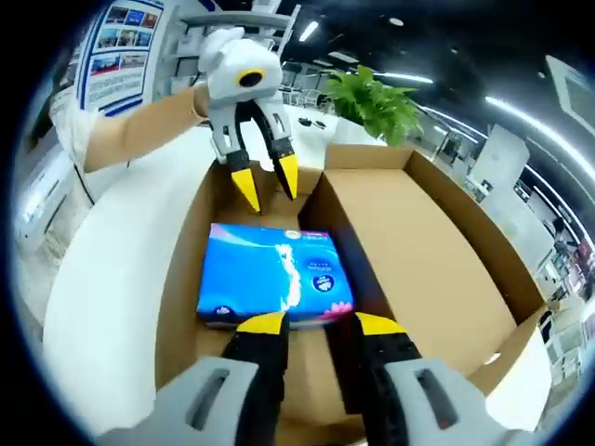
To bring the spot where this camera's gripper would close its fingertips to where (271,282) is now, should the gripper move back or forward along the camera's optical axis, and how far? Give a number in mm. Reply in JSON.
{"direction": "forward", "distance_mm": 25}

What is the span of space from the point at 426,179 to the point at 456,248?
0.413ft

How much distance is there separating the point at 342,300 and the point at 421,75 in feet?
17.77

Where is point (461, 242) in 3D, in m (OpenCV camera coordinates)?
(0.175, 0.020, 0.183)

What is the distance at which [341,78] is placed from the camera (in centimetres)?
51.3

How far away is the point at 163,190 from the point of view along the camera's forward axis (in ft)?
0.90

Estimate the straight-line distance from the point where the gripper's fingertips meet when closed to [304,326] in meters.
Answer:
0.07

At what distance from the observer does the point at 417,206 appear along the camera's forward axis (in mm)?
226

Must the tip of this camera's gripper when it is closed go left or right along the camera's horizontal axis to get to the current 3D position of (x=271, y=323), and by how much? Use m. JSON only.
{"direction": "left", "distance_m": 0.033}

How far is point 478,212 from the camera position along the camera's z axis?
0.583 ft

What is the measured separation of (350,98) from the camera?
500mm

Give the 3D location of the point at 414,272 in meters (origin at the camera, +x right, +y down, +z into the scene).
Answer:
(0.089, 0.041, 0.154)

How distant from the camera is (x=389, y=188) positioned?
0.25 meters

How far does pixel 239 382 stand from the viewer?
45mm

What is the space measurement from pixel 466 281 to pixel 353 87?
61.0 centimetres

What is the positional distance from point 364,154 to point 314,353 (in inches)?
10.56

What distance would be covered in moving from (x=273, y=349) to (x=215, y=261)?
0.358 feet

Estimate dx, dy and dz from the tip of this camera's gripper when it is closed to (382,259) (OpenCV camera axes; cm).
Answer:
(4.9, -2.6, 3.5)

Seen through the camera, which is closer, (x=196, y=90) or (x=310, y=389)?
(x=310, y=389)

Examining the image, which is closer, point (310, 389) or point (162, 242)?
point (310, 389)

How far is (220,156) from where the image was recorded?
17.5 cm

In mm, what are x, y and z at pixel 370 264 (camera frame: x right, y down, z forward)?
(48, 32, 159)

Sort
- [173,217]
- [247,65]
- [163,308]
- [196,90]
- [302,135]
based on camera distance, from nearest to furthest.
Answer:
[163,308]
[247,65]
[196,90]
[173,217]
[302,135]

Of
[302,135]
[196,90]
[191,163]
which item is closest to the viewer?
[196,90]

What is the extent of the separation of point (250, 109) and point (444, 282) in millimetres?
273

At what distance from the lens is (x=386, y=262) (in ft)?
0.53
